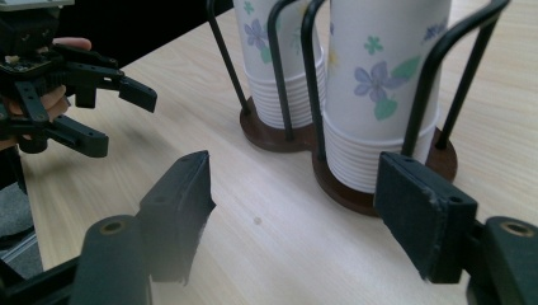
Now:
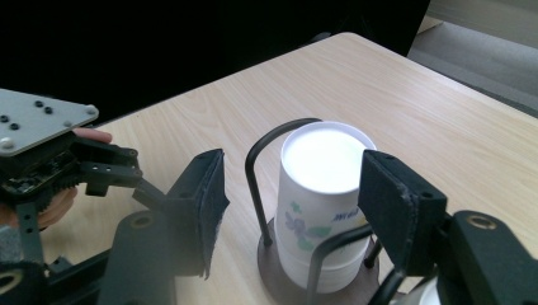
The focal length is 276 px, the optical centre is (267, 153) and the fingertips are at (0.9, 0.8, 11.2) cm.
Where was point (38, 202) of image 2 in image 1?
[35, 84]
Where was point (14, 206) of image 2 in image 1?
[13, 83]
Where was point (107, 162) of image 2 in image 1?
[90, 63]
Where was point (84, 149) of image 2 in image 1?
[67, 52]
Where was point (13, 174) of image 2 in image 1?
[7, 51]
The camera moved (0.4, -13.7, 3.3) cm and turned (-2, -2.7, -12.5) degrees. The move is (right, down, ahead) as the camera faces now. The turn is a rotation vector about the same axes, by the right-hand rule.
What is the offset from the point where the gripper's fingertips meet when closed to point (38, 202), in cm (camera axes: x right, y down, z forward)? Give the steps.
In image 1: (35, 84)
Lens distortion: small
Without the rotation = (35, 84) rotated by (2, 2.7, 12.5) degrees = (74, 30)
Disparity in y = 30 - 202 = -172 px
Pixels from centre = 30 - 153 = -123 px
Depth = (focal length * move down - pixels from centre * move ahead) / disparity = (276 * (-13.7) - (-123) * 3.3) / (-172) = (-3781.2 - (-405.9)) / (-172) = -3375.3 / (-172) = 19.6 cm
Right of the camera ~ -16.4 cm
Down from the camera ~ 3.6 cm
Offset = (right, down, depth) - fingertips = (-16.4, 3.6, 19.6) - (0.9, 0.8, 11.2) = (-17.3, 2.8, 8.4) cm
Would the fingertips close on that exact spot? no
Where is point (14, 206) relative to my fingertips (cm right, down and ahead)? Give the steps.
In image 1: (13, 83)
Lens distortion: small
Without the rotation = (13, 83) rotated by (2, 2.7, 12.5) degrees = (54, 25)
Disparity in y = 25 - 206 = -181 px
Pixels from centre = 25 - 153 = -128 px
Depth = (focal length * move down - pixels from centre * move ahead) / disparity = (276 * (-13.7) - (-128) * 3.3) / (-181) = (-3781.2 - (-422.4)) / (-181) = -3358.8 / (-181) = 18.6 cm
Right of the camera ~ -17.2 cm
Down from the camera ~ 3.6 cm
Offset = (right, down, depth) - fingertips = (-17.2, 3.6, 18.6) - (0.9, 0.8, 11.2) = (-18.1, 2.8, 7.4) cm
Would the fingertips close on that exact spot? no
